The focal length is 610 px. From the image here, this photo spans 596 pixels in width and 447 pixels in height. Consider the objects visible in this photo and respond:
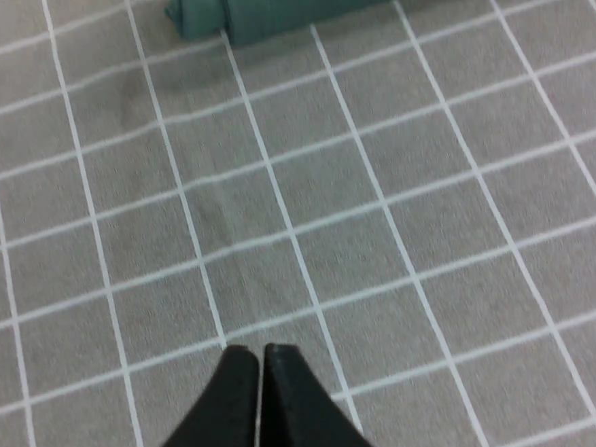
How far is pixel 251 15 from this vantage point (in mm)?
331

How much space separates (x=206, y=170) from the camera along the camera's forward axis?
1.051 ft

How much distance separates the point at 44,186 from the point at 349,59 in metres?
0.179

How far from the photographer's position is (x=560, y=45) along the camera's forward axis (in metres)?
0.339

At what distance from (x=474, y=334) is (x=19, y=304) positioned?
0.219 meters

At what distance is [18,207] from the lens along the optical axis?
317 millimetres

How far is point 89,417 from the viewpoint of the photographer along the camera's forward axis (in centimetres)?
27.6

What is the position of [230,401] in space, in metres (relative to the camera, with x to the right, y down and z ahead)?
(-0.010, 0.027, 0.090)

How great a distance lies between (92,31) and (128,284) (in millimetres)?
157

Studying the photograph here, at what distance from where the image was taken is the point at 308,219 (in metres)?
0.309

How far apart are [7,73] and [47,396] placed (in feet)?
0.617

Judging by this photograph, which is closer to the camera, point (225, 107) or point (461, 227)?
point (461, 227)

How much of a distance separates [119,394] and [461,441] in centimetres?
15.4

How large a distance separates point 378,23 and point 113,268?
0.197 metres

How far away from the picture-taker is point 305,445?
80 mm

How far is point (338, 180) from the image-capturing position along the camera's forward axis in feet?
1.036

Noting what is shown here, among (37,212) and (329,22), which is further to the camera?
(329,22)

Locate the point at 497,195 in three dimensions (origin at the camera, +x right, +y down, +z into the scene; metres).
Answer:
(0.097, -0.013, 0.310)

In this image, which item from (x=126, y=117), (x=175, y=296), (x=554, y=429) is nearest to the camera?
(x=554, y=429)

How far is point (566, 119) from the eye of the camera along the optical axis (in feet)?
1.061

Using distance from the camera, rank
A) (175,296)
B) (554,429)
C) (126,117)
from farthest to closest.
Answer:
(126,117), (175,296), (554,429)

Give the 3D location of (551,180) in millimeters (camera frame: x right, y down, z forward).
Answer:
(123, -21, 312)

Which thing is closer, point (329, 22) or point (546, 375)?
point (546, 375)
